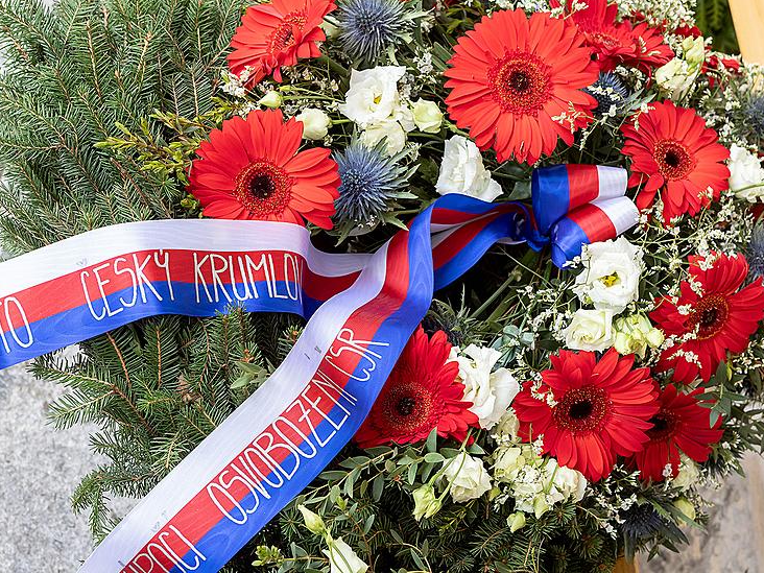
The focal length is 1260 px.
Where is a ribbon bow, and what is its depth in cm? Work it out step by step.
Position in the image: (578, 208)
Edge pixels: (527, 232), (626, 186)
Size in the image = sqrt((626 - 527)^2 + (232 - 186)^2) = 109 px
Real size ≈ 7.9 cm
Distance from the camera = focal length * real size / size in the image = 1260 * 7.9 / 109 = 91.3 cm
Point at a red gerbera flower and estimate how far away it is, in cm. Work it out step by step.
Position in the image: (521, 84)
Edge pixels: (474, 139), (572, 23)
Size in the image = sqrt((572 - 474)^2 + (139 - 23)^2) = 152 px
Real size ≈ 10.6 cm
Distance from the camera = focal length * real size / size in the image = 1260 * 10.6 / 152 = 87.9 cm
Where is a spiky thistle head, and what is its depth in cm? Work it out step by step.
Position in the image: (367, 185)
Edge pixels: (353, 225), (380, 147)
Size in the image = sqrt((380 - 353)^2 + (225 - 147)^2) = 83 px
Real size ≈ 5.8 cm
Distance from the camera = focal length * real size / size in the image = 1260 * 5.8 / 83 = 88.0 cm
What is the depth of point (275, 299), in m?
0.887
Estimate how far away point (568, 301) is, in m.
0.917
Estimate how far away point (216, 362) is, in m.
0.889
